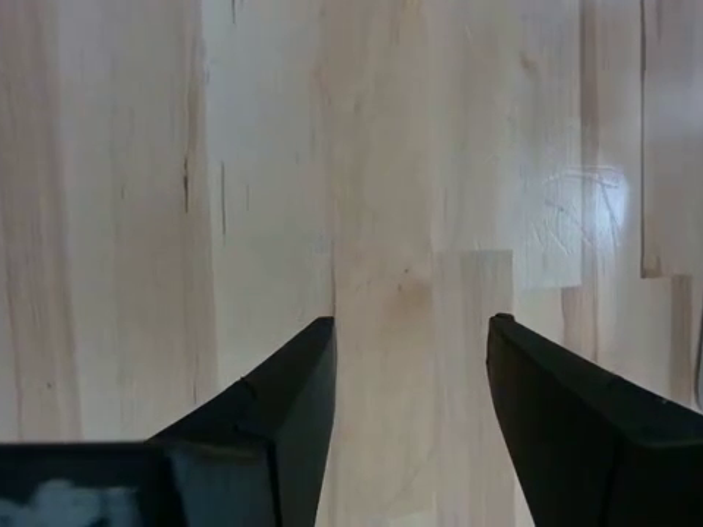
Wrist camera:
Estimate how far from the lens the spot at pixel (131, 343) is. -> about 16.4 cm
Give me the range from the camera to the spot at pixel (320, 308). -> about 18.6 cm
What's the distance from my viewpoint to the spot at pixel (292, 469)? -> about 6.8 cm
Find which of the spot at pixel (97, 186) and the spot at pixel (472, 217) lies farther from the camera. -> the spot at pixel (472, 217)
need distance the spot at pixel (549, 350) to the spot at pixel (308, 60) -> about 14.1 cm
Range to the spot at pixel (549, 350)? -> about 8.7 cm
distance from camera to the spot at pixel (308, 60)? -> about 18.0 cm
